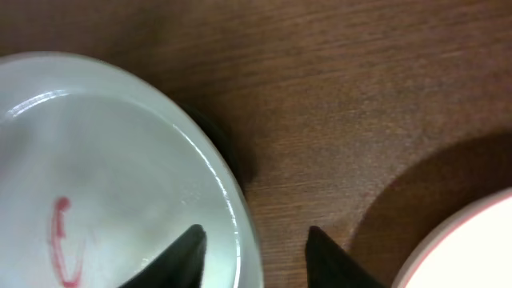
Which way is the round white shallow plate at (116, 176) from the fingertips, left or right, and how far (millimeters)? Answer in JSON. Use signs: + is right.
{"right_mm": -72}
